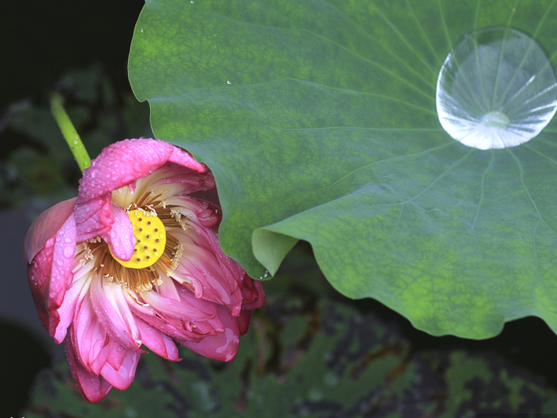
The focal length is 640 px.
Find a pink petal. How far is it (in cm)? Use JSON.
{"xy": [118, 176], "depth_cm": 28.0}
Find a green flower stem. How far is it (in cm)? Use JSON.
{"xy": [69, 131], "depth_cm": 37.1}
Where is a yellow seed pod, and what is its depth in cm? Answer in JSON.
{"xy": [145, 240], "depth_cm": 32.4}
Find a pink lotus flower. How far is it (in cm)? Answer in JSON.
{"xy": [137, 268], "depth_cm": 33.0}
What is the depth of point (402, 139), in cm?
37.5
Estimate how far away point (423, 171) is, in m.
0.362
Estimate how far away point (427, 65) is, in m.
0.399
